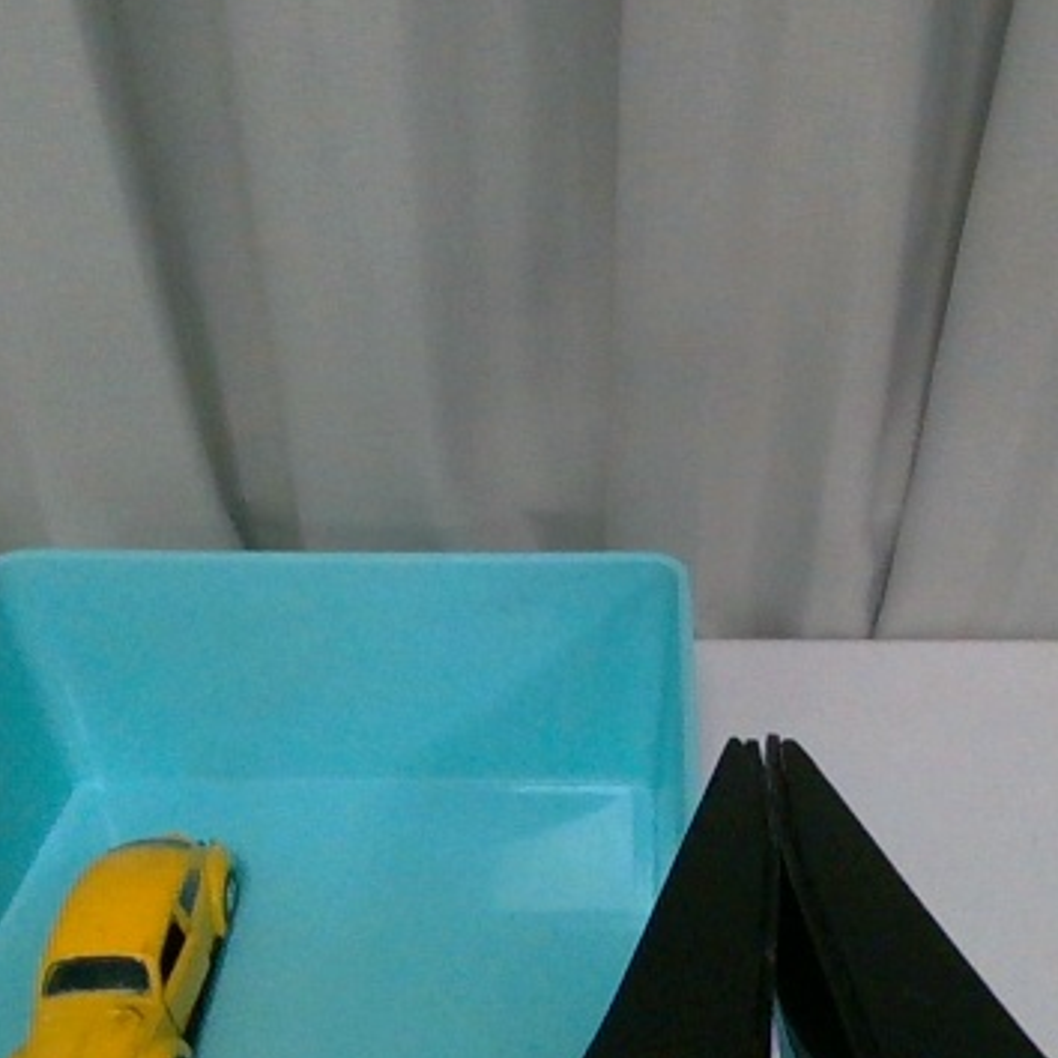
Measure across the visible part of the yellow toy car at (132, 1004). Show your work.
Real span: about 4.5 cm
Edge pixels: (42, 979), (195, 1022)
Span in the image = sqrt((195 - 42)^2 + (1022 - 979)^2) = 159 px
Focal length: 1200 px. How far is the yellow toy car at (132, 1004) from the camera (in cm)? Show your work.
Depth = focal length * real span / span in the image = 1200 * 4.5 / 159 = 34.0 cm
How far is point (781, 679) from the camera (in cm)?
51.7
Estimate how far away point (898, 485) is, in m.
0.496
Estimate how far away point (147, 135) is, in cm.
40.8
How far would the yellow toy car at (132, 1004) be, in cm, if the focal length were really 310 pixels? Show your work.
Depth = focal length * real span / span in the image = 310 * 4.5 / 159 = 8.8 cm
